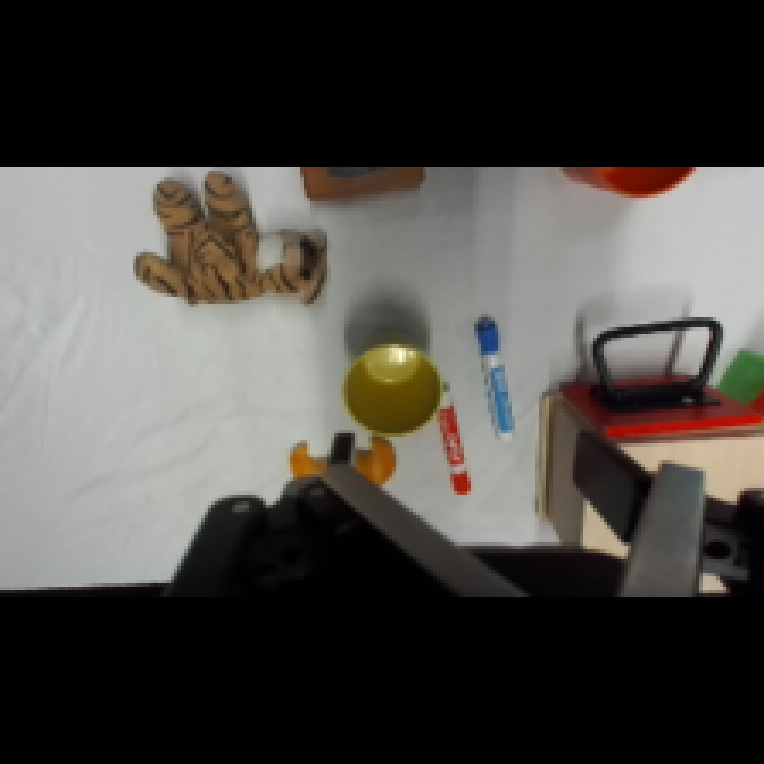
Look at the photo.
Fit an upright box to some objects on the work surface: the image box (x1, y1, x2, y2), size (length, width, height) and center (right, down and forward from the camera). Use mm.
tiger plush toy: [136, 174, 327, 304], [124, 89, 74], [-106, -107, 314] mm

